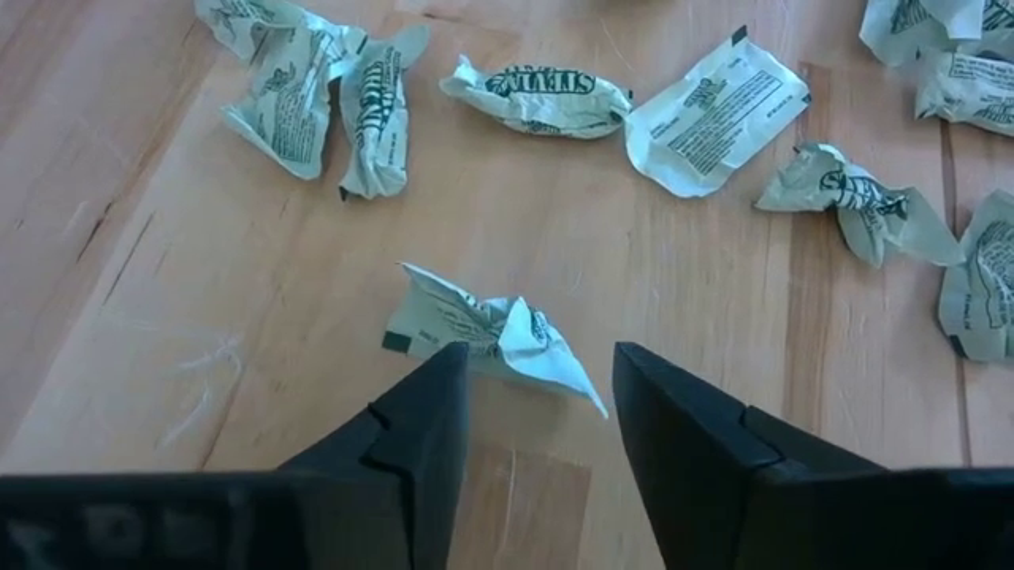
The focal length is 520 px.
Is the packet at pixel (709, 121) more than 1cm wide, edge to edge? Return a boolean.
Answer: True
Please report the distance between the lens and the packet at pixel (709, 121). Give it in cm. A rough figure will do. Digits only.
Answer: 15
